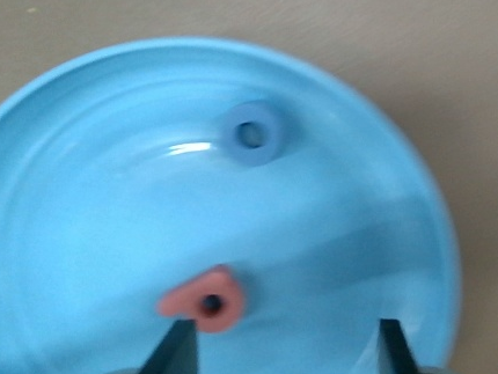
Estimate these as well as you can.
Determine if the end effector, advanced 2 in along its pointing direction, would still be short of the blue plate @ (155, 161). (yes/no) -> no
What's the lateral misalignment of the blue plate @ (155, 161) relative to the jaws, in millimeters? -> 52 left
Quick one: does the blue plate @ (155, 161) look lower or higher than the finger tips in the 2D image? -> higher
